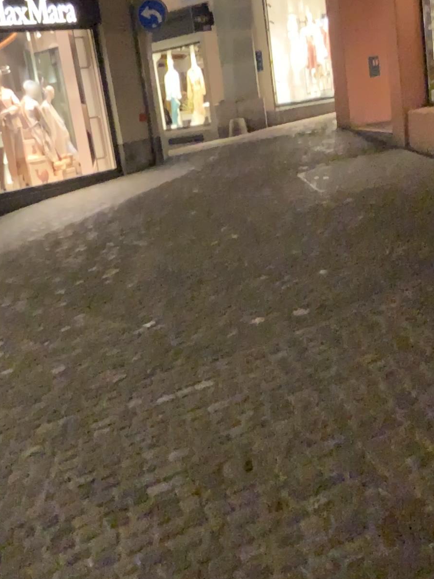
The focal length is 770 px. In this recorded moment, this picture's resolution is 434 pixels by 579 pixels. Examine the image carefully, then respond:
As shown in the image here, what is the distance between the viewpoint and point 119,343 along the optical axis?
4831mm

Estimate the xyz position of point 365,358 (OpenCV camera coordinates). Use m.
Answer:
(0.70, 0.33, 3.69)

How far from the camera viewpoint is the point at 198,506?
2726 millimetres

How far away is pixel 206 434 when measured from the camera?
331 centimetres

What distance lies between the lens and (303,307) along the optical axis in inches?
180

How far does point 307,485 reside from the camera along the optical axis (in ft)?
8.89

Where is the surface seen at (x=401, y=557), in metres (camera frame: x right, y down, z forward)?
(0.52, 0.76, 2.21)

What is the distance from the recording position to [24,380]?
4620 millimetres

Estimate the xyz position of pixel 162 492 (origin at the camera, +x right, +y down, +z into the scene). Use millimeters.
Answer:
(-205, 764, 2892)

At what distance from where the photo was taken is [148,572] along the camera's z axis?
2.40 meters

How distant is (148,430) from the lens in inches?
137

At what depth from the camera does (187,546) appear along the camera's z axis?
2494 mm
